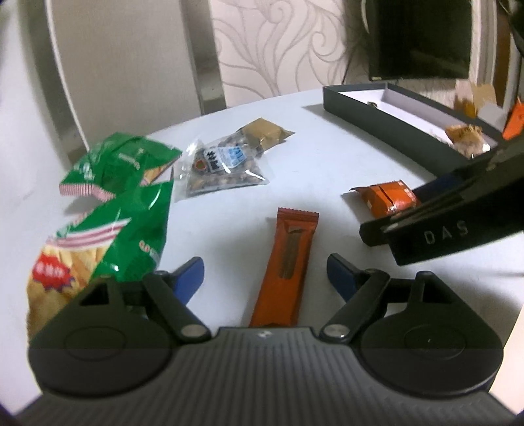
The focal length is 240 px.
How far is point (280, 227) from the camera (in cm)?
18.7
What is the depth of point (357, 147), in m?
0.30
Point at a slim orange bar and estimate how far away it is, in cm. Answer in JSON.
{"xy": [277, 306], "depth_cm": 13.4}
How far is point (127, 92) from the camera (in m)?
0.41
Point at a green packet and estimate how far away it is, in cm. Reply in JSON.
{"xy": [122, 163], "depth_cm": 21.5}
